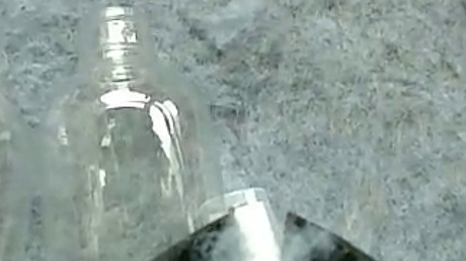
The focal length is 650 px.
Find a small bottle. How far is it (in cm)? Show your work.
Pixel: (132, 153)
Endpoints: (46, 169), (220, 169)
Apparent size = 220 − 46 = 174 px
Physical size ≈ 4.6 cm
Distance = focal length × physical size / apparent size = 650 × 4.6 / 174 = 17.2 cm
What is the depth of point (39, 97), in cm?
17.8
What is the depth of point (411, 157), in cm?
20.0
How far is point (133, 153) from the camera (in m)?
0.178
